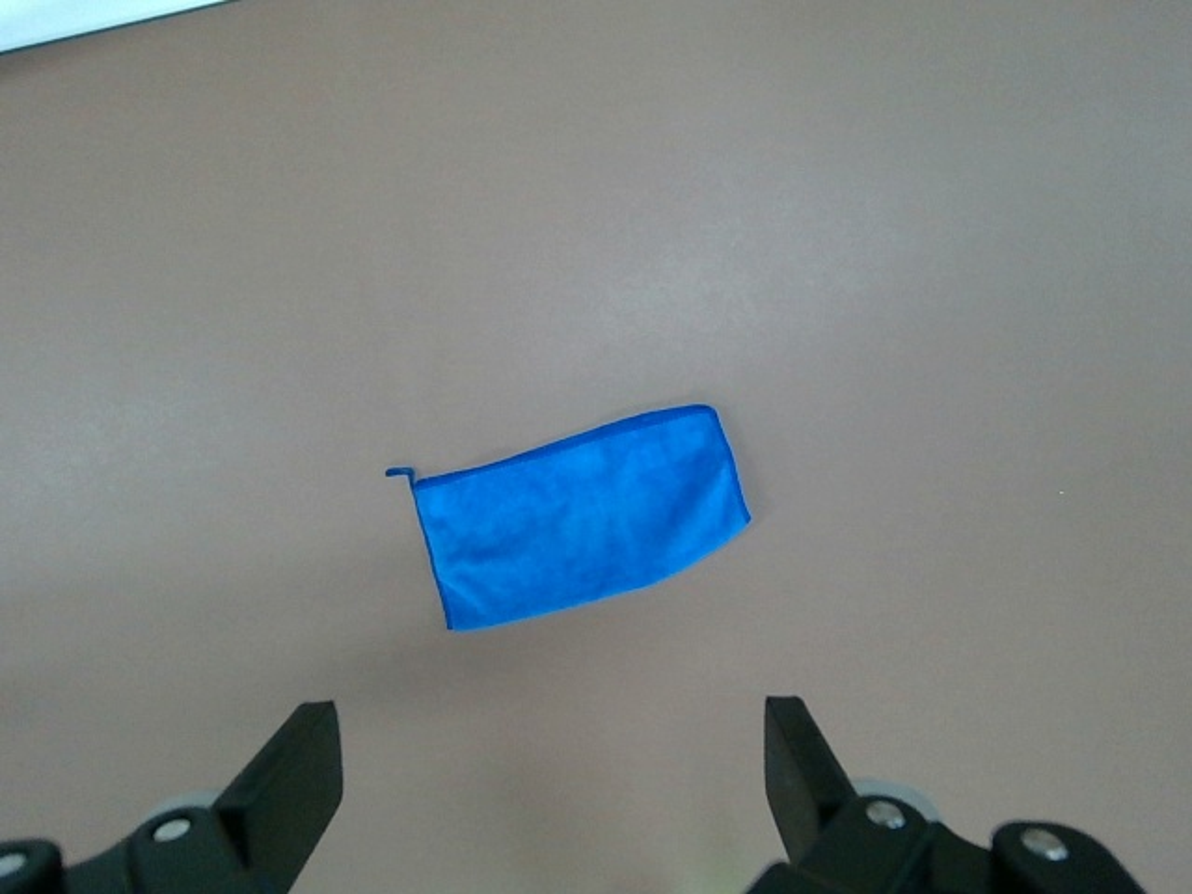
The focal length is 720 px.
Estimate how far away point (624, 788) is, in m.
0.687
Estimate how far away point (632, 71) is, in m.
0.621
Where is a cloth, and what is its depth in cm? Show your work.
Location: (589, 516)
Opposite edges: (429, 550), (739, 482)
Apparent span = √((739 - 429)² + (550 - 482)²) = 317 px
True span ≈ 28.9 cm
Depth = focal length · true span / apparent span = 720 · 28.9 / 317 = 65.6 cm
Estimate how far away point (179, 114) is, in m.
0.632
